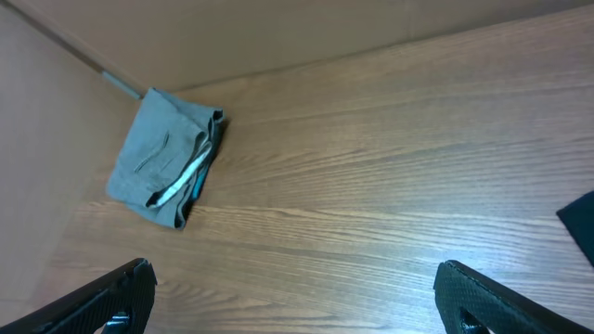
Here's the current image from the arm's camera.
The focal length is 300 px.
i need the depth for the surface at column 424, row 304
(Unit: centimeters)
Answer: 40 cm
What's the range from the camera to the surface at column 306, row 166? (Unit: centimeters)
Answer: 59 cm
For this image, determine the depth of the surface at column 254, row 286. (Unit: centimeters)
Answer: 52 cm
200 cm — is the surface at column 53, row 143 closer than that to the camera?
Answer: yes
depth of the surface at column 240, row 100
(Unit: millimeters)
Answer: 784 mm
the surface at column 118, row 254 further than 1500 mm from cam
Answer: no
